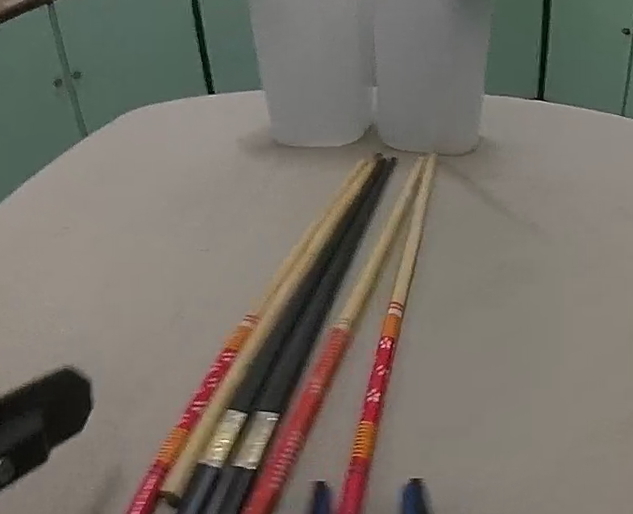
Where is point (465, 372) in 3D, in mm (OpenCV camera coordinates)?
(48, 36, 150)

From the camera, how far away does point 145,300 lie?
8.13 inches

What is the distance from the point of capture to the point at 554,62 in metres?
1.832

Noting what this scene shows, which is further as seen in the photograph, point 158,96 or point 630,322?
point 158,96

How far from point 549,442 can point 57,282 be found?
0.771 ft

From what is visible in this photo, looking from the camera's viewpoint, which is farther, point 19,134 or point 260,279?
point 19,134

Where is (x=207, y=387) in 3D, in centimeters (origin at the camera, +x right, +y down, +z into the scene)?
(-3.6, 4.1, 15.6)

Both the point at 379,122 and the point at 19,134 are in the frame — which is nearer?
the point at 379,122

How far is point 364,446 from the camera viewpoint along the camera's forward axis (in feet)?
0.421

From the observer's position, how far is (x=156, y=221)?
270 millimetres

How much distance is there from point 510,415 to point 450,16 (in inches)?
8.55

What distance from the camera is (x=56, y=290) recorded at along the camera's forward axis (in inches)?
9.00

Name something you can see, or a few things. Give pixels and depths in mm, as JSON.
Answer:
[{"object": "beige table", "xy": [608, 384], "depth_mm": 137}]

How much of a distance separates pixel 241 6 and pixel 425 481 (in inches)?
63.31

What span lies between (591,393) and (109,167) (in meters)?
0.362

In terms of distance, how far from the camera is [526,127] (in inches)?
13.42

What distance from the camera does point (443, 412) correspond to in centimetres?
13.8

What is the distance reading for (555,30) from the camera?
175.3cm
